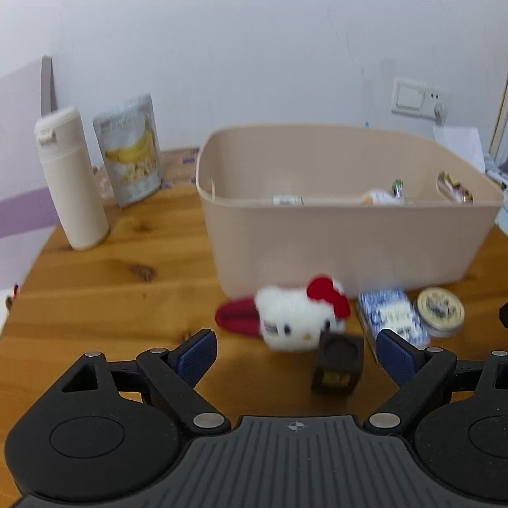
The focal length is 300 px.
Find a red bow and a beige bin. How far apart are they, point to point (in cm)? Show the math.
Red bow: at (321, 288), depth ≈ 22.2 cm
Beige bin: at (423, 243), depth ≈ 23.3 cm
Offset across the image ≈ 9.4 cm
Depth offset = 23.3 - 22.2 = 1.1 cm
Total distance = √(offset across the image² + depth offset²) = √(9.4² + 1.1²) = 9.5 cm
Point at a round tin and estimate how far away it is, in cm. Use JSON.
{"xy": [441, 311], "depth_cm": 25.4}
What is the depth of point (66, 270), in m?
0.291
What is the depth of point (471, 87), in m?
0.608
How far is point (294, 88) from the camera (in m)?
0.559
